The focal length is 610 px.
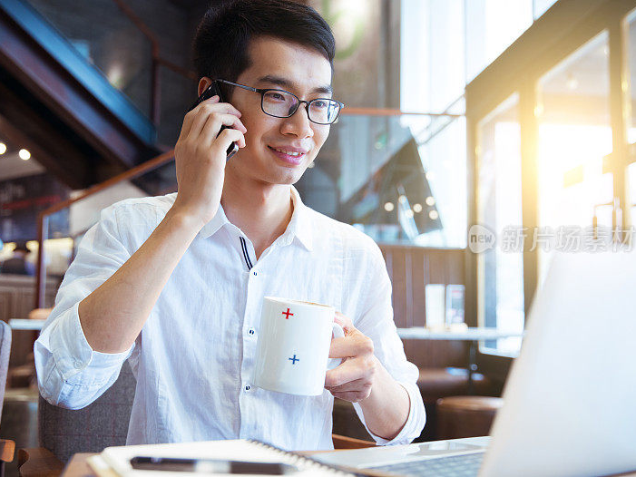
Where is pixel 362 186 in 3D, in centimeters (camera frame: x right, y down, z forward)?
(34, -40, 465)

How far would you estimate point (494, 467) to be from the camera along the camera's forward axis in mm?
491

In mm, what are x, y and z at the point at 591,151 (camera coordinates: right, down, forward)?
(1595, -506, 3570)

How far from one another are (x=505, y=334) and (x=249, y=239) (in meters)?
2.70

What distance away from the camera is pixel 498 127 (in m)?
4.69

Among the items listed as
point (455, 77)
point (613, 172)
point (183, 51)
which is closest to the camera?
point (613, 172)

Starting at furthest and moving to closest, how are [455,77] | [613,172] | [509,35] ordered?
[455,77] → [509,35] → [613,172]

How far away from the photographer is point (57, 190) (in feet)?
27.9

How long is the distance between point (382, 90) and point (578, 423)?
6.31 metres

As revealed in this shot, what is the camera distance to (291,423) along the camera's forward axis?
114 cm

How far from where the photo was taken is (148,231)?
1210 millimetres

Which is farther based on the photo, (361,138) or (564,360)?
(361,138)

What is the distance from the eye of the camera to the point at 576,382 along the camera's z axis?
51 centimetres

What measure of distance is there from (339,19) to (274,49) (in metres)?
6.21

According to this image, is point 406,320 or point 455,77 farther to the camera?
point 455,77

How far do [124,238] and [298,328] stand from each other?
1.90ft

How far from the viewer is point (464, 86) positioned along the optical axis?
5294 millimetres

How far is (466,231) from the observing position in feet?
15.9

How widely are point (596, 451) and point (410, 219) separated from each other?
13.3ft

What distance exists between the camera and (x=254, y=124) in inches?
45.9

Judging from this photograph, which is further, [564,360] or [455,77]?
[455,77]

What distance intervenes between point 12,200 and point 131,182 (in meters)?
4.71

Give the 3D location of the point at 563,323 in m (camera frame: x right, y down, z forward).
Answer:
(0.19, 0.07, 0.48)
